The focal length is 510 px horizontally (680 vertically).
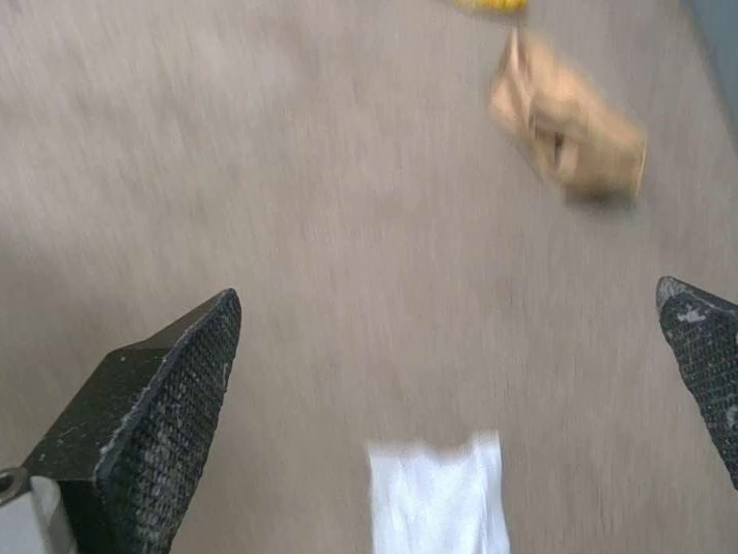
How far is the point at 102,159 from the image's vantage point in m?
0.439

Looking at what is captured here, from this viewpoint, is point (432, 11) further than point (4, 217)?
Yes

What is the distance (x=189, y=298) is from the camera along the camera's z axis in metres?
0.383

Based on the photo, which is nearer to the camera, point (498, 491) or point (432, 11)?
point (498, 491)

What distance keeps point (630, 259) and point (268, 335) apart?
327 millimetres

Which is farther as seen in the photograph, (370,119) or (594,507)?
(370,119)

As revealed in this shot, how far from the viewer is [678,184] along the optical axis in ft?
1.678

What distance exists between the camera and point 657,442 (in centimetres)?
36.0

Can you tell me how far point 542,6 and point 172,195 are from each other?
50.5 centimetres

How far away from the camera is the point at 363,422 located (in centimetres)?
35.1

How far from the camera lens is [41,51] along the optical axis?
0.503 meters

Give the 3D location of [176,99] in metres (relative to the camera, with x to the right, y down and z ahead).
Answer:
(-0.179, -0.125, 0.486)

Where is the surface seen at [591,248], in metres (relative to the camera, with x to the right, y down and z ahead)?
(0.206, -0.020, 0.451)

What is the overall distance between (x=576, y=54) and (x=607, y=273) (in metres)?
0.273

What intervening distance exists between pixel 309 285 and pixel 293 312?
0.073 feet

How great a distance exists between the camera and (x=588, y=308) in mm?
416

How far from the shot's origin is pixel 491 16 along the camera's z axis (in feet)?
2.055
